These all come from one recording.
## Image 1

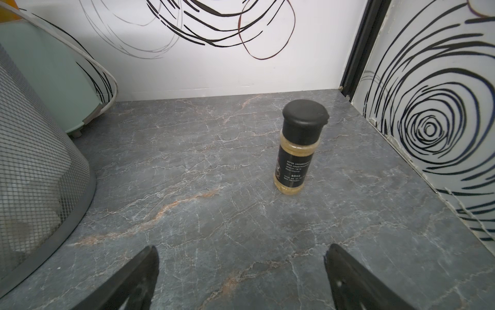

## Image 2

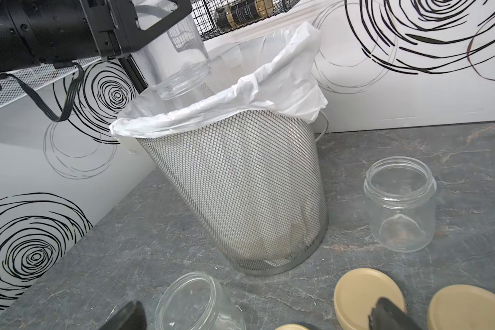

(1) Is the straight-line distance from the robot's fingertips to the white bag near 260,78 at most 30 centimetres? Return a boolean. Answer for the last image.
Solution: True
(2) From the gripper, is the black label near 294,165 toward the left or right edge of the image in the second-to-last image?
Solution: Right
